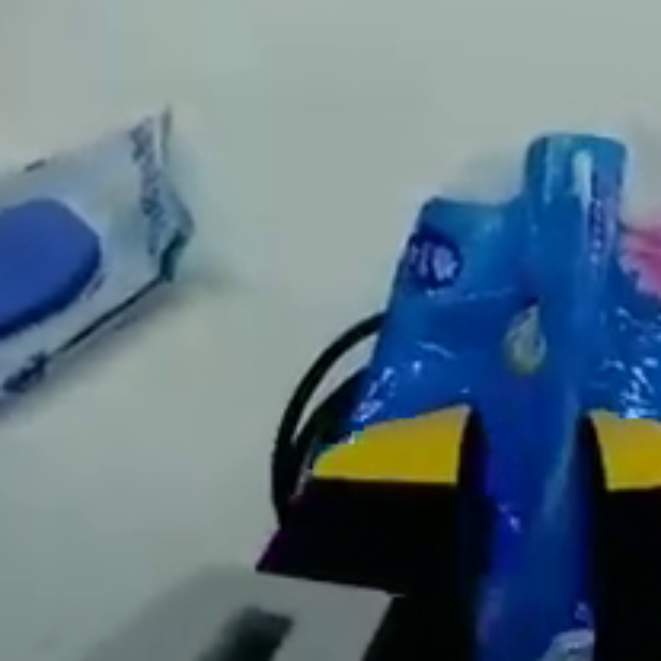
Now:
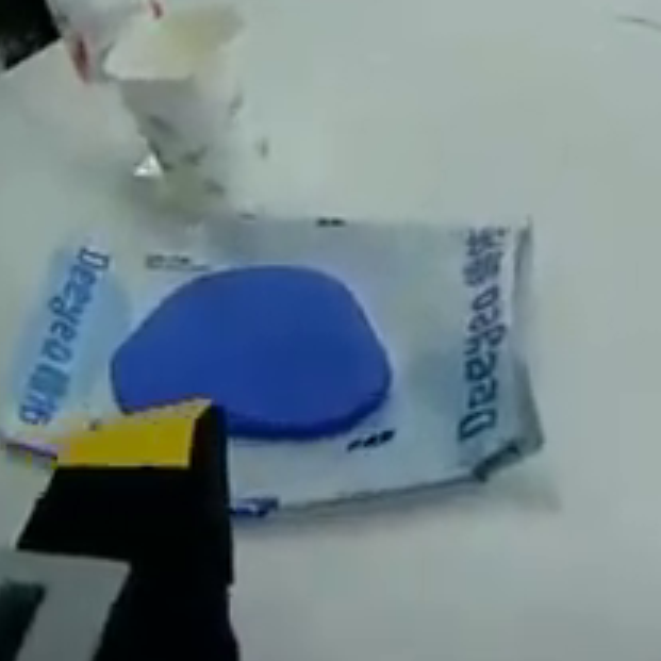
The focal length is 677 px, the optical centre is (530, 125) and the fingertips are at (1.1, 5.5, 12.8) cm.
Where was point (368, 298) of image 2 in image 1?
[74, 200]
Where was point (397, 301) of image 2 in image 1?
[93, 193]
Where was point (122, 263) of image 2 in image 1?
out of view
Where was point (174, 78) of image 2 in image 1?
out of view
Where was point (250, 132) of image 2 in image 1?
out of view
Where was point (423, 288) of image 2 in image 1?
[108, 177]
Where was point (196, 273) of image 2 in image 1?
out of view
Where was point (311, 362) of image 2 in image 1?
[44, 256]
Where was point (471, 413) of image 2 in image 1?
[152, 234]
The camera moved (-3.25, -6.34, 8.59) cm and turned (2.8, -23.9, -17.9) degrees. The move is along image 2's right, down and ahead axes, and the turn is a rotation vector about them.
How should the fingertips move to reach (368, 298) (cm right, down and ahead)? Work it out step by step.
Match in image 1: (74, 200)
Lens distortion: too large to triangulate
Depth: about 23.8 cm
Right of the camera: about -5.9 cm
Down from the camera: about 6.4 cm
From the fingertips = (right, down, depth) - fingertips = (-5.9, 6.4, 23.8) - (1.1, 5.5, 12.8) = (-7.0, 0.9, 11.0) cm
Between the fingers? no
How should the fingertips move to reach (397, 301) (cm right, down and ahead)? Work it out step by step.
Match in image 1: (93, 193)
Lens distortion: too large to triangulate
Depth: about 23.5 cm
Right of the camera: about -4.8 cm
Down from the camera: about 6.4 cm
From the fingertips = (right, down, depth) - fingertips = (-4.8, 6.4, 23.5) - (1.1, 5.5, 12.8) = (-5.9, 0.9, 10.7) cm
Between the fingers? no
